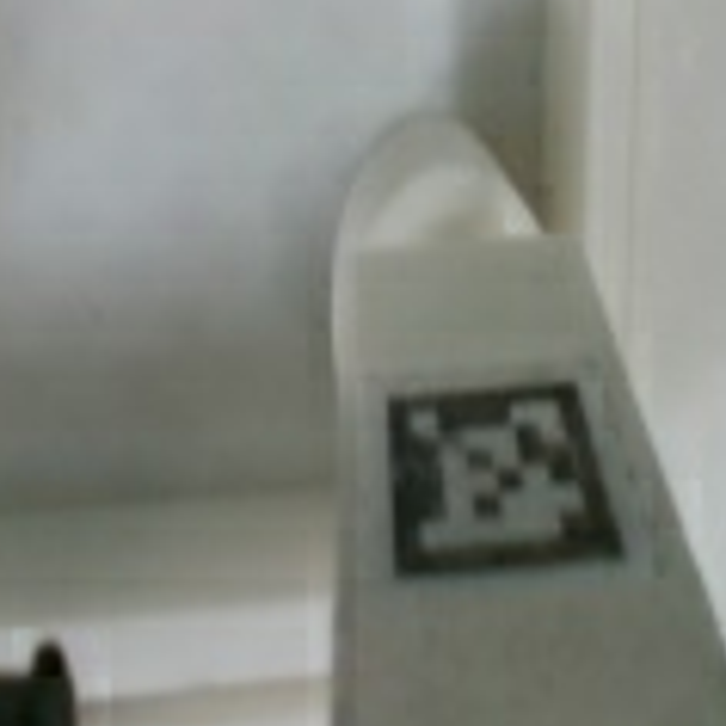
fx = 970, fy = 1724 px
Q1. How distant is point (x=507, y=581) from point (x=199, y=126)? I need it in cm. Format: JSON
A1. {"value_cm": 8.9}

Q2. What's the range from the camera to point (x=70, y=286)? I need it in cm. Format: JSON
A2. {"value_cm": 15.6}

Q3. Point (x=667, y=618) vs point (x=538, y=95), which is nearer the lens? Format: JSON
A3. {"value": "point (x=667, y=618)"}

